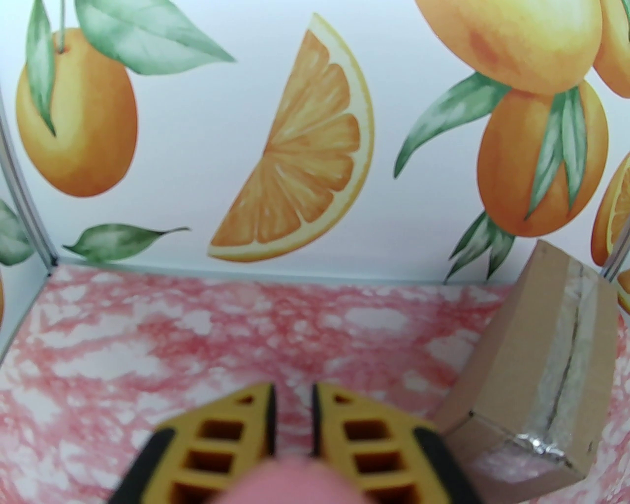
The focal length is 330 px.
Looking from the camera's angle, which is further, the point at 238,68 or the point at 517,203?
the point at 517,203

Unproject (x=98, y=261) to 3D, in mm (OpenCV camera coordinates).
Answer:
(-375, 47, 539)

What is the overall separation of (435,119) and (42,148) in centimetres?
58.8

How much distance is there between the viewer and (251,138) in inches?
14.96

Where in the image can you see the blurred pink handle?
(291, 484)

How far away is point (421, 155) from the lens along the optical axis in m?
0.370

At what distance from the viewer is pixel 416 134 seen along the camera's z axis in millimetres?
353

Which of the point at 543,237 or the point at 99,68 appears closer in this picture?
the point at 99,68

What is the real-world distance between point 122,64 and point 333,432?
0.432m

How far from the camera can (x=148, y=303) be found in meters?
0.445

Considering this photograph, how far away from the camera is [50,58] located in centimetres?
30.6

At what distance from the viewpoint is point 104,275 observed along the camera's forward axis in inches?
19.26

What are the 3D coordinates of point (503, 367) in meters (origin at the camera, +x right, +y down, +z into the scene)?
(0.143, 0.090, 0.175)

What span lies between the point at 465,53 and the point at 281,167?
0.877 ft

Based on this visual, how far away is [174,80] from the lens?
33.8cm

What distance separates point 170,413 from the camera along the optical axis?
313 mm

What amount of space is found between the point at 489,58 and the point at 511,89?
4.9cm

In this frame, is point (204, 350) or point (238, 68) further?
point (204, 350)
